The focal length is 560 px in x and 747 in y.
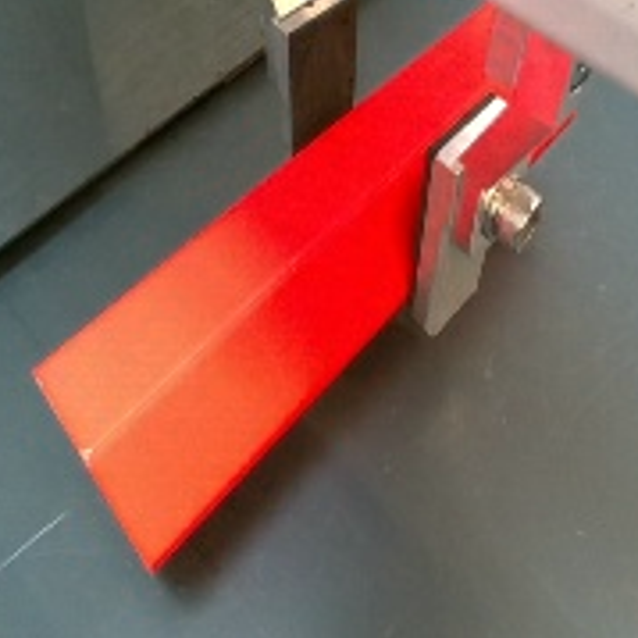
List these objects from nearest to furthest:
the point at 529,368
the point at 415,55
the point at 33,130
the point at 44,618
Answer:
the point at 44,618 → the point at 529,368 → the point at 33,130 → the point at 415,55

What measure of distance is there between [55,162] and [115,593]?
0.359 ft

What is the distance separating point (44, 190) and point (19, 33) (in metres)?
0.037

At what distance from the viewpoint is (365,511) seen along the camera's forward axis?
0.437ft

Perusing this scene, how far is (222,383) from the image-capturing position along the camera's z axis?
0.114 m

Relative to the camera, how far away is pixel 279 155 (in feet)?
0.666

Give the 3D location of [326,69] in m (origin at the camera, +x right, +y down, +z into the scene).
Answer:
(0.002, -0.049, 0.146)

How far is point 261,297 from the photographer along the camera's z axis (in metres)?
0.117

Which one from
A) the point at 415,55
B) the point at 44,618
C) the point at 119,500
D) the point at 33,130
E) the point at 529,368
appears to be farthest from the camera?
the point at 415,55

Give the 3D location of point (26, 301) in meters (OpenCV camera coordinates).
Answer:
(-0.090, -0.004, 0.174)

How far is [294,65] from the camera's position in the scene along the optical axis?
0.461 ft

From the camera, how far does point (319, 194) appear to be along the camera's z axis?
13.2cm

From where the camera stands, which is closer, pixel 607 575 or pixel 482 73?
pixel 607 575

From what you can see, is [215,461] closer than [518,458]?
Yes

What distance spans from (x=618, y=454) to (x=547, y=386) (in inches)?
0.85

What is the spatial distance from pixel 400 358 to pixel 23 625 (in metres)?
0.104

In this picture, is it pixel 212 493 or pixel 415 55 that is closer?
pixel 212 493

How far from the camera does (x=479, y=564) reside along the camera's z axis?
125 mm

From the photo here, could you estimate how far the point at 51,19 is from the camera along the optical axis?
18.5 centimetres

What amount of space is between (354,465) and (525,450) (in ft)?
0.142

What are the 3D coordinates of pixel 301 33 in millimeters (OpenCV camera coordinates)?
(-4, -52, 137)

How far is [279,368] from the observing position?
0.124m

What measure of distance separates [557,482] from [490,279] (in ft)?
0.172
